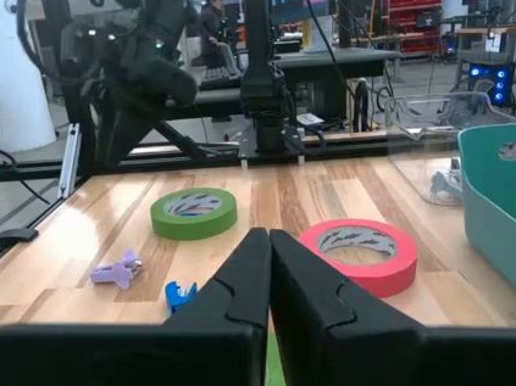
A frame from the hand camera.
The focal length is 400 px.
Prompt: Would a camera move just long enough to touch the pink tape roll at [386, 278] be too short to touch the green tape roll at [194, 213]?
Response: yes

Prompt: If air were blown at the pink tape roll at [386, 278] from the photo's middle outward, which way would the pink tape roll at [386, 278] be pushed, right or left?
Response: right

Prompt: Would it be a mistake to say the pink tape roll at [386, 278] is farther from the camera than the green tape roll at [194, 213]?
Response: yes

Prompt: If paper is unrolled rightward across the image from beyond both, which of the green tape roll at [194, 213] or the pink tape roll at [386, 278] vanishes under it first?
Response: the green tape roll

